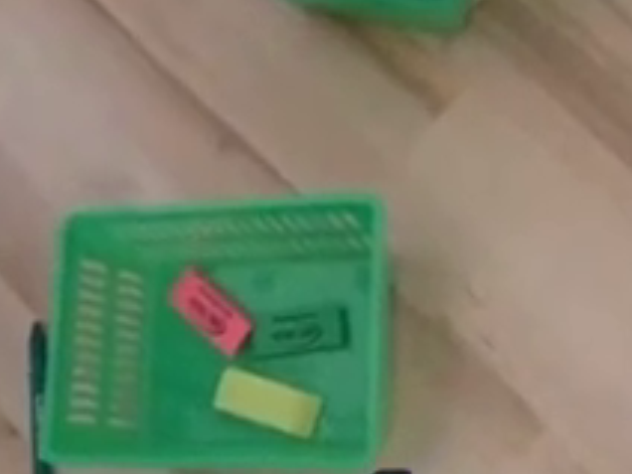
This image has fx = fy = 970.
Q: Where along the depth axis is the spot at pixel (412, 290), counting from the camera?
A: 44.9 centimeters.
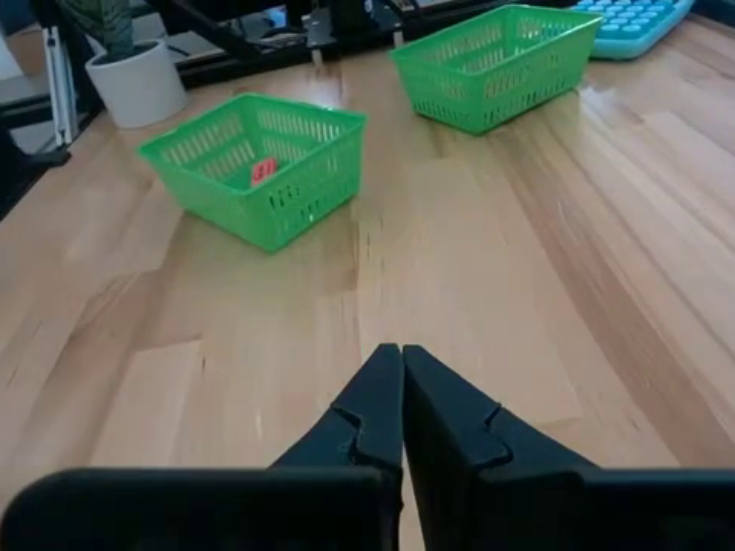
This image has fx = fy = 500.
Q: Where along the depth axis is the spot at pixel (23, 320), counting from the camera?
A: 32.3 centimeters.
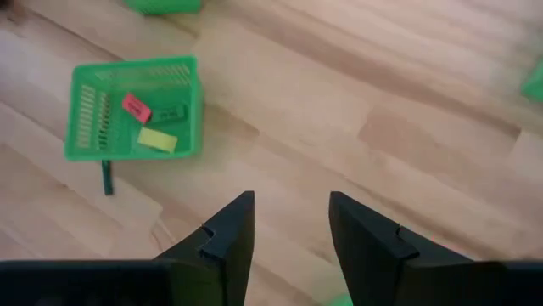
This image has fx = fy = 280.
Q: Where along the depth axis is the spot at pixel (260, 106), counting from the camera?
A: 34.3 centimeters.
